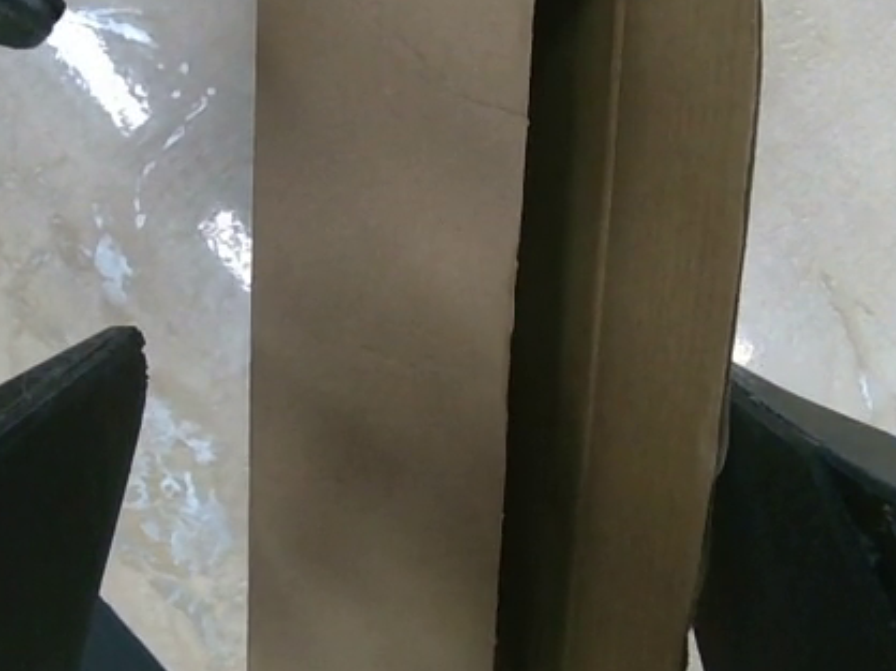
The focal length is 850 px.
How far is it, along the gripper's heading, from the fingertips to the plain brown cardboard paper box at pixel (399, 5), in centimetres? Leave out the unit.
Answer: 4
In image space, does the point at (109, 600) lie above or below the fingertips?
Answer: Below.
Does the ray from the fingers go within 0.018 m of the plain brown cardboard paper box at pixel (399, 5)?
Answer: No.
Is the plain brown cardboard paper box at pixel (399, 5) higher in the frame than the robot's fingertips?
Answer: Yes.
